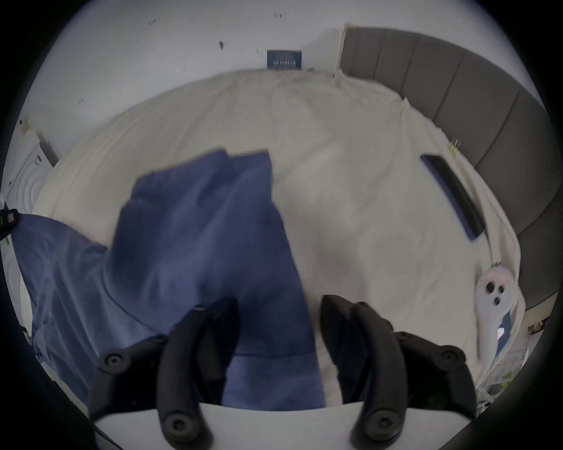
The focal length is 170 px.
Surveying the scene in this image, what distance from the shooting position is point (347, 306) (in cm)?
8.5

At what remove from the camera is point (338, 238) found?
0.385 ft

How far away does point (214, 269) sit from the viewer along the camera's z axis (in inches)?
4.11

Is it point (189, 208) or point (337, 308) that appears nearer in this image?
point (337, 308)

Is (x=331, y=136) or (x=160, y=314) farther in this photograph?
(x=331, y=136)

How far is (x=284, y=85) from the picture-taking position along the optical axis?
0.27 metres

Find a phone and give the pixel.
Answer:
(454,195)

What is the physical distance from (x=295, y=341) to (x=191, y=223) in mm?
118

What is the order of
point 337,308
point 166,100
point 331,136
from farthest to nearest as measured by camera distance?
point 166,100, point 331,136, point 337,308

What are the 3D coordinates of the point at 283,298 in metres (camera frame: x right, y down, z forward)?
(0.001, 0.048, 0.101)

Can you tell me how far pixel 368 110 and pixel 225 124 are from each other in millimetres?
234

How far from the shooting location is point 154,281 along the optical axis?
99 mm

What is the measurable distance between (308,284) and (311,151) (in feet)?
0.41

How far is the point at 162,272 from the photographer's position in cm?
10.2

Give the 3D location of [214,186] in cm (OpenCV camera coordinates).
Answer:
(-5.6, -3.3, 13.0)

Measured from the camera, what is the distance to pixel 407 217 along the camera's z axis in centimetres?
12.6

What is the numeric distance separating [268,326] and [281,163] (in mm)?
135

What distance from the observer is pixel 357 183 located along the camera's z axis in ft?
0.46
